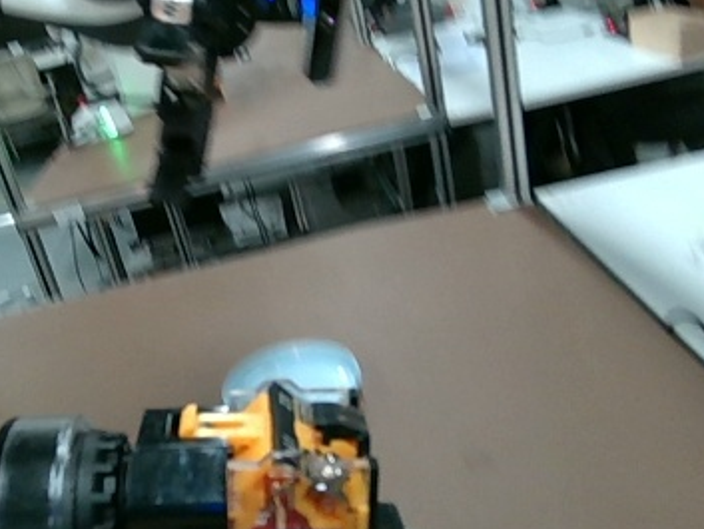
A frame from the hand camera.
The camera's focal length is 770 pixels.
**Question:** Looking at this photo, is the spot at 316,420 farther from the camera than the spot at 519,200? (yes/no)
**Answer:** No.

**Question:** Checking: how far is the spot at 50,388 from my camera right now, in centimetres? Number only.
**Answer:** 114.8

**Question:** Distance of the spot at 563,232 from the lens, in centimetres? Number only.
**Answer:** 132.3

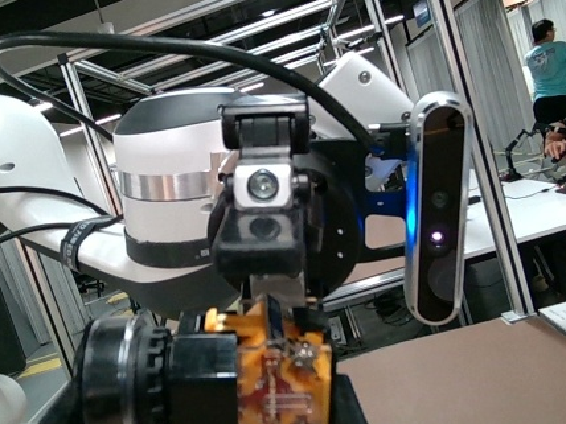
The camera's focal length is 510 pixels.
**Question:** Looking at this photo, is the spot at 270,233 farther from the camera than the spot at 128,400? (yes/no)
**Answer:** Yes.

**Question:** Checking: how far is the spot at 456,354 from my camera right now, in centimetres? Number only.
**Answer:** 121.4

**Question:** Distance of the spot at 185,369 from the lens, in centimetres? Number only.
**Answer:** 12.7

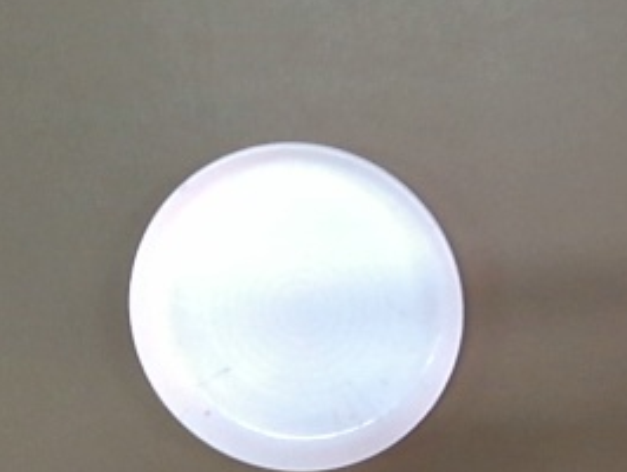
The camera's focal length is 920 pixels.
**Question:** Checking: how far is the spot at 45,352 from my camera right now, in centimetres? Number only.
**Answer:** 55.4

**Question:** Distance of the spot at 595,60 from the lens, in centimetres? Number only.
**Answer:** 49.6

